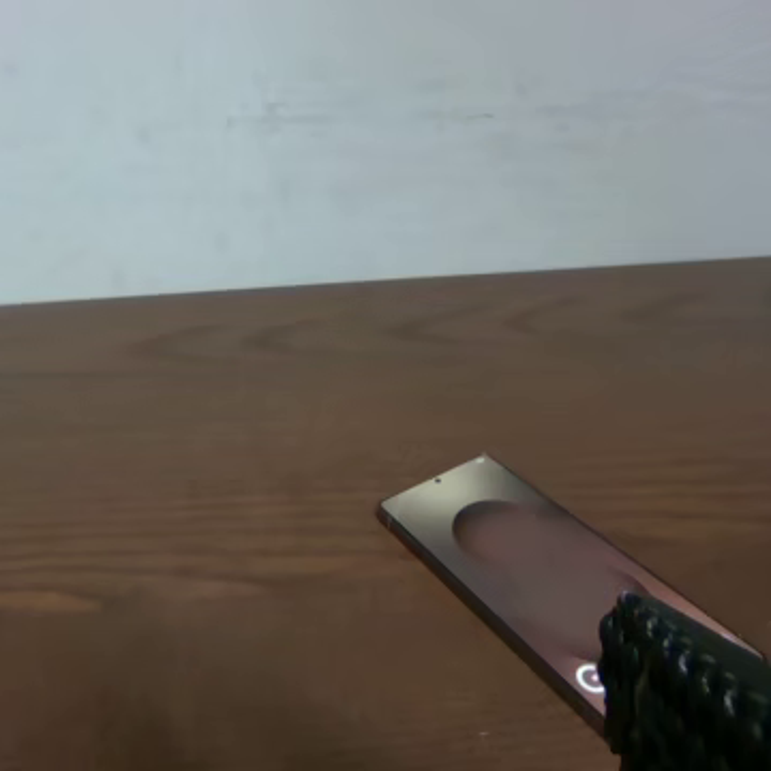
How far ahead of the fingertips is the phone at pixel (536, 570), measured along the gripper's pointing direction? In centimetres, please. 17.6 cm.
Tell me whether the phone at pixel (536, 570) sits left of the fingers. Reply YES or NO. NO.
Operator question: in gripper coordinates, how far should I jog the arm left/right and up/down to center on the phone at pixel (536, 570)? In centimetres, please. 10.7 cm to the right, 14.2 cm down.
